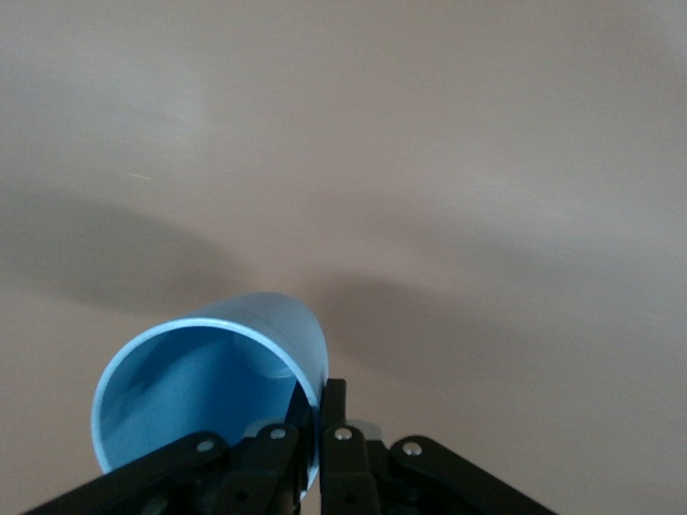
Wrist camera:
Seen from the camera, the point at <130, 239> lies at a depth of 11.8 in.
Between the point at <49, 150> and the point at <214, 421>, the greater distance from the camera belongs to the point at <49, 150>.
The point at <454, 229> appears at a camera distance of 12.3 in.
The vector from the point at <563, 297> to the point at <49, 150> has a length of 15.5 in.
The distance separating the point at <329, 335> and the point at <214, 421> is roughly 5.7 in.
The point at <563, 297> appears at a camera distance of 13.1 in.
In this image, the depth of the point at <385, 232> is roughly 12.2 in.
